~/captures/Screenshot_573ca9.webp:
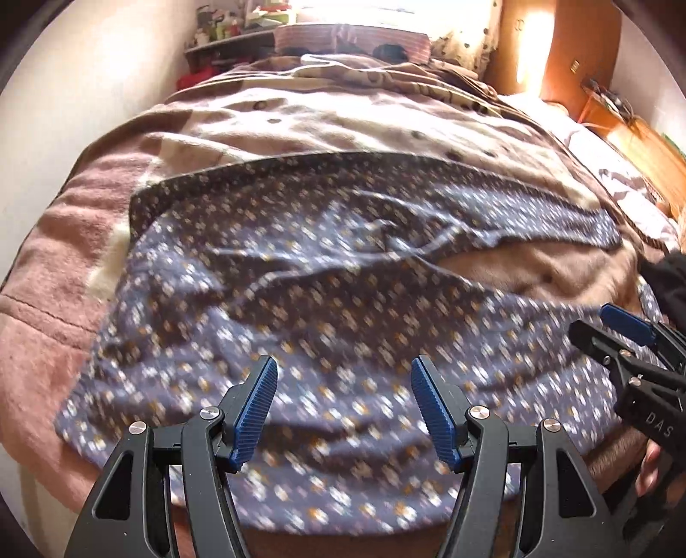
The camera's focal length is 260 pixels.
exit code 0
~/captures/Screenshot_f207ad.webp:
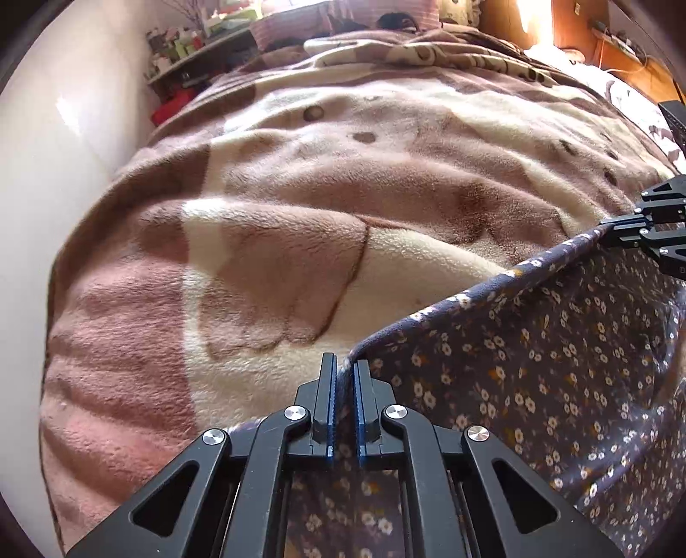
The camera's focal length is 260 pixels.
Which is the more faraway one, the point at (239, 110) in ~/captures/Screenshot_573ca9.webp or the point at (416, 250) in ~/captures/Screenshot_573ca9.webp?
point at (239, 110) in ~/captures/Screenshot_573ca9.webp
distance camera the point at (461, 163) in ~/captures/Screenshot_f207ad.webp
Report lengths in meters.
0.241
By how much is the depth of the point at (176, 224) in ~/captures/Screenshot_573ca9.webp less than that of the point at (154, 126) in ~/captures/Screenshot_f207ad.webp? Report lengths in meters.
0.731
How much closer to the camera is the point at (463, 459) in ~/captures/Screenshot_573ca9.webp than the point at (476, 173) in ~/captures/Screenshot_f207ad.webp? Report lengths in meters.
0.168
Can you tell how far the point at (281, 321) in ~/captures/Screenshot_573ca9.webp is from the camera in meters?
0.215
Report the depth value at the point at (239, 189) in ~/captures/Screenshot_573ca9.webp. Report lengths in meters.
0.290
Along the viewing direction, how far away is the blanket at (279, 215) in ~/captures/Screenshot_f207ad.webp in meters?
0.191
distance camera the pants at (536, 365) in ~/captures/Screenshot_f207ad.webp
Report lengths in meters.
0.131
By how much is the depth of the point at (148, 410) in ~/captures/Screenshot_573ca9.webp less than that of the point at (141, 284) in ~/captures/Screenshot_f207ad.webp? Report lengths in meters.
0.048
